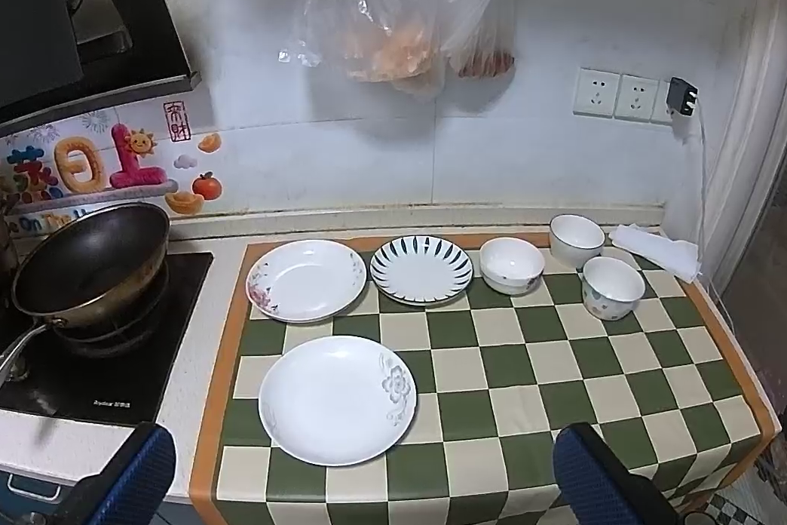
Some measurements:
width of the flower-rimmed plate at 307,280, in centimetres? about 21.1 cm
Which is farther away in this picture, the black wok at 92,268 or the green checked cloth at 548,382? the black wok
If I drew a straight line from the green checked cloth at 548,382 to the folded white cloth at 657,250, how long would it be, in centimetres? about 43.4 cm
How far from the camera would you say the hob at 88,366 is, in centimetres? about 68.3 cm
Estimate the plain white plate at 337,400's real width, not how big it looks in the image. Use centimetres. about 21.4 cm
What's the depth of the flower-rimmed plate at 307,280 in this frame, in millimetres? about 826 mm
